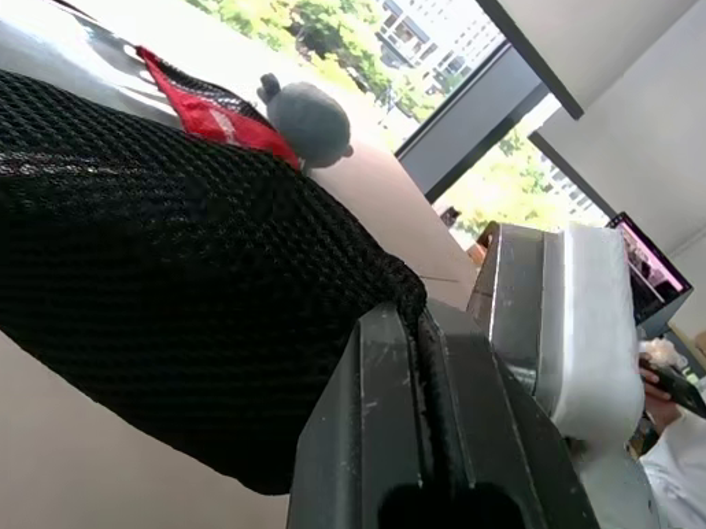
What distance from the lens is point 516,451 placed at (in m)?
0.060

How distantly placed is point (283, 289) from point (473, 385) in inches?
1.60

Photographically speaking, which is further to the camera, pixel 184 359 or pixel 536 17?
pixel 536 17

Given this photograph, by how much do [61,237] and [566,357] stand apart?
0.095 m

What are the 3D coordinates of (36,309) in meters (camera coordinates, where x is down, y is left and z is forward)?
(0.008, 0.059, 0.101)

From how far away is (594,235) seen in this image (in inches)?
4.83

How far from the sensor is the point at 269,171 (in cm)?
11.5

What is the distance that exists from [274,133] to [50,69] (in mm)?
173

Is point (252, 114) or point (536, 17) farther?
point (536, 17)

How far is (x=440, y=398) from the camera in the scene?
0.067m

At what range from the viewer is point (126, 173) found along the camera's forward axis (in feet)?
0.337

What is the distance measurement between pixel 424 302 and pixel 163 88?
0.332 meters

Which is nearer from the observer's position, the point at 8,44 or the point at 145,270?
the point at 145,270

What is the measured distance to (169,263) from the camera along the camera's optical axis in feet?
0.312

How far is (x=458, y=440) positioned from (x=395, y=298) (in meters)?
0.037

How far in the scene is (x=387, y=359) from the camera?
7.2cm

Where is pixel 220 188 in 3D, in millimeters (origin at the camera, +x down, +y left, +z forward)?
(-15, 25, 106)

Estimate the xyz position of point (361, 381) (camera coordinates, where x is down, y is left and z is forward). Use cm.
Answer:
(1.5, -0.1, 6.9)

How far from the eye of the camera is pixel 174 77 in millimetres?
399

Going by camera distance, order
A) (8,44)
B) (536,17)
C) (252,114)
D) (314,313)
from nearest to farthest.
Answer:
(314,313)
(8,44)
(252,114)
(536,17)

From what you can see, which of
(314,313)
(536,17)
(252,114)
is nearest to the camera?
(314,313)

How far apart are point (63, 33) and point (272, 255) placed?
0.999 ft

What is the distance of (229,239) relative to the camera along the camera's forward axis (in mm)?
98
